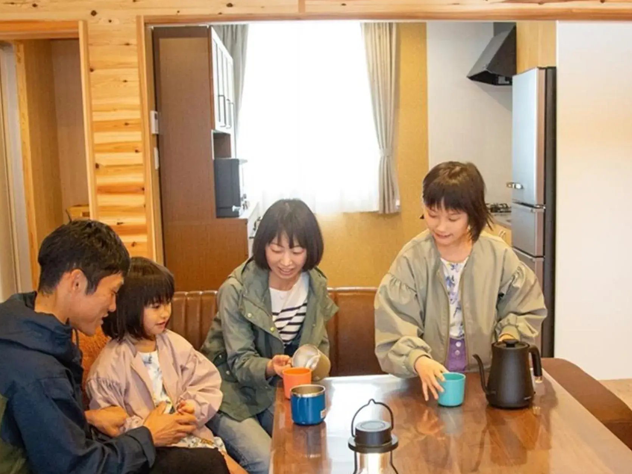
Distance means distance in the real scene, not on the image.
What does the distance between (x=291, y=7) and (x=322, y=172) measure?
2.89 meters

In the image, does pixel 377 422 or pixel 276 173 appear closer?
pixel 377 422

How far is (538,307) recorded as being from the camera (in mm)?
2422

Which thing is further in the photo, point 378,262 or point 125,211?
point 378,262

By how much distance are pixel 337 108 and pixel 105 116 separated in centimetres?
305

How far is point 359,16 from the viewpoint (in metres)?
4.32

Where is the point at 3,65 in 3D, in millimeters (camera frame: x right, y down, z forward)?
(-2230, -1223, 6037)

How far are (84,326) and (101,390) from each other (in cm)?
42

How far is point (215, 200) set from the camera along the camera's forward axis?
474 cm

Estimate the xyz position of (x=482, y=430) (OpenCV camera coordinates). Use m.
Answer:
(0.40, 0.46, 1.90)

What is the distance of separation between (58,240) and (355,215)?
17.4 ft

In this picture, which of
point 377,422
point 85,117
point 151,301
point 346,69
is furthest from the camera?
point 346,69

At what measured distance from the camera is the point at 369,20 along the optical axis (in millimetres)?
4392

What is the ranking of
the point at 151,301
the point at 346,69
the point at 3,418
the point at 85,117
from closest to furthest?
the point at 3,418, the point at 151,301, the point at 85,117, the point at 346,69

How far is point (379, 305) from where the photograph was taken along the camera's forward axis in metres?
2.40

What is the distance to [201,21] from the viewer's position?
4.34 metres

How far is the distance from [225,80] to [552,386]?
381 cm

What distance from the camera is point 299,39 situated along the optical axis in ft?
23.2

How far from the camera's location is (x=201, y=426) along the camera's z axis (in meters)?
2.48

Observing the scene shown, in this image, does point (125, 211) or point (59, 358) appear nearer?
point (59, 358)

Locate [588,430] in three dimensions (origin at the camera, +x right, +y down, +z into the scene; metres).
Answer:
(0.65, 0.46, 1.88)

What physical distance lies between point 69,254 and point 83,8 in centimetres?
274

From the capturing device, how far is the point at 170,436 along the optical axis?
222 centimetres
